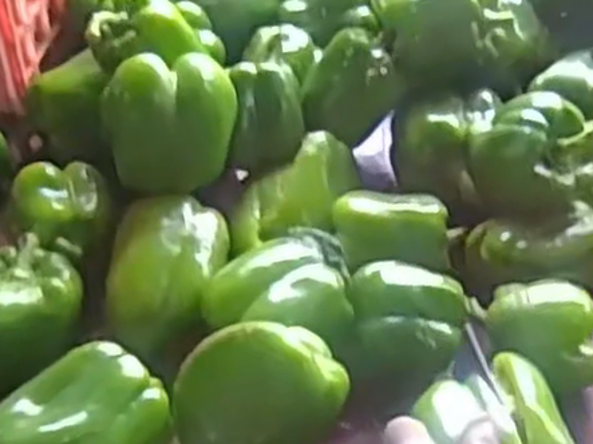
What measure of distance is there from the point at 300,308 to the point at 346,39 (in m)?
0.286

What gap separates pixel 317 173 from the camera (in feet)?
2.419

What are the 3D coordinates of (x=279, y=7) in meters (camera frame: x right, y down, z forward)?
(-0.018, -0.216, 0.953)

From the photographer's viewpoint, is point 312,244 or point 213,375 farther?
point 312,244

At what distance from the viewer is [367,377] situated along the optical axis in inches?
25.76

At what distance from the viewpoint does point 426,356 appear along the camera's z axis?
0.640 m

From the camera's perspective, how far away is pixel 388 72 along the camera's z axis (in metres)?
0.782

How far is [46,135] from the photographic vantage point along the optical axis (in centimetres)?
84.4

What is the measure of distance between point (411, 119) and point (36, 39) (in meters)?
0.386

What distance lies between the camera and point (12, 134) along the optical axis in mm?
898

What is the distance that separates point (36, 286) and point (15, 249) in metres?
0.057

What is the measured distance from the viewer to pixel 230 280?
0.656m

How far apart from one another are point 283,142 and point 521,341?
0.827ft

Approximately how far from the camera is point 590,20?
861 mm

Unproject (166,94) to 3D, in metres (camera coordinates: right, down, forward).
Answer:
(-0.093, -0.092, 0.690)

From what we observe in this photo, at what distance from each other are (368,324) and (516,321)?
0.098m

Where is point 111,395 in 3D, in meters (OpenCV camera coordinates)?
(-0.110, 0.103, 0.590)

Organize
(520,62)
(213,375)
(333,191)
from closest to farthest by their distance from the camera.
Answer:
(213,375)
(333,191)
(520,62)

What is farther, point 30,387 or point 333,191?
point 333,191

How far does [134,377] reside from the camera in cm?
60.0

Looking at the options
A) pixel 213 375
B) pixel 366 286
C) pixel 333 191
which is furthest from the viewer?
pixel 333 191

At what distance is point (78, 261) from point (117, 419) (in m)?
0.170

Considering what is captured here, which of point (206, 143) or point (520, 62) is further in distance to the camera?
point (520, 62)
